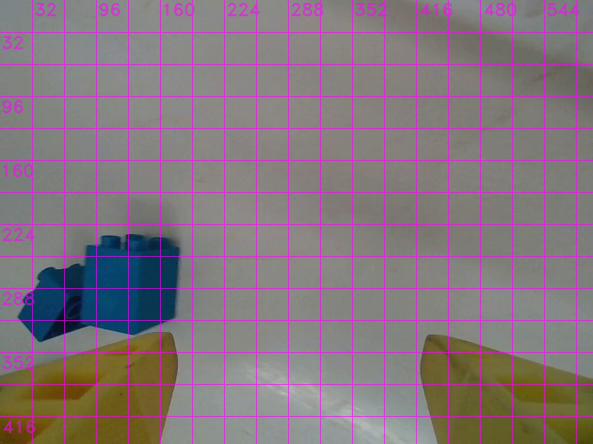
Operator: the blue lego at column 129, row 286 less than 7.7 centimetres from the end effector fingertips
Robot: no
